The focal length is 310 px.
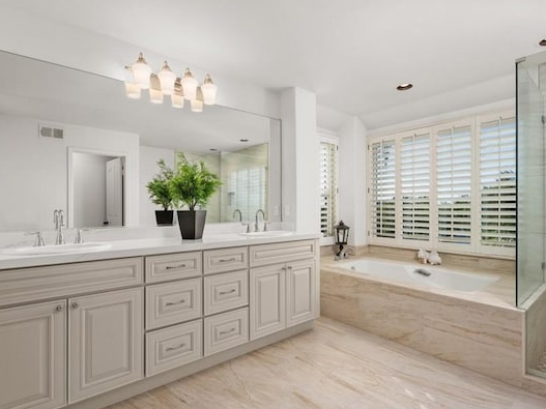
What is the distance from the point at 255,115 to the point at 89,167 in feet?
4.97

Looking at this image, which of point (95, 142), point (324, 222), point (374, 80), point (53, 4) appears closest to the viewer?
point (53, 4)

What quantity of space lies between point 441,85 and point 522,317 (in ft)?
6.99

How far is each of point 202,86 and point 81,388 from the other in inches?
85.4

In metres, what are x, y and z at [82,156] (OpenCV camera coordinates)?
(-1.29, -0.32, 2.12)

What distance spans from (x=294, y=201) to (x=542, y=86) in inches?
84.4

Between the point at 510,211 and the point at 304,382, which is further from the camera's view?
the point at 510,211

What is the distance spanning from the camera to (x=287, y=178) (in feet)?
10.2

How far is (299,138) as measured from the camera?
3.10 meters

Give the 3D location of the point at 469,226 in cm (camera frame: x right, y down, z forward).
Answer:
(207, 23, 331)

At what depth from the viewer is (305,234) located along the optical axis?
2.71m

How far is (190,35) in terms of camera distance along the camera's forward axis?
7.05ft

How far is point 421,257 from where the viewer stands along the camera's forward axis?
3537mm

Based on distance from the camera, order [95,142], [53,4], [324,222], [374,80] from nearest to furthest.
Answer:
[53,4] → [95,142] → [374,80] → [324,222]

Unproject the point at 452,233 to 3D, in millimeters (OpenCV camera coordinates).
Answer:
(1956, 318, 3430)

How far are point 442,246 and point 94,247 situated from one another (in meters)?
3.40

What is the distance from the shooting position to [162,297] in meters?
1.87

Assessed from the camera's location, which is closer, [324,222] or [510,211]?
[510,211]

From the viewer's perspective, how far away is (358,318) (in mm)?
2852

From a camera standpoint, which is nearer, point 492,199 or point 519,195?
point 519,195

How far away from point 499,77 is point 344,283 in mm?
2323

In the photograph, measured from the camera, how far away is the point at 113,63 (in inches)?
86.6

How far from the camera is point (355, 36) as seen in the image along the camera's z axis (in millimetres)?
2183
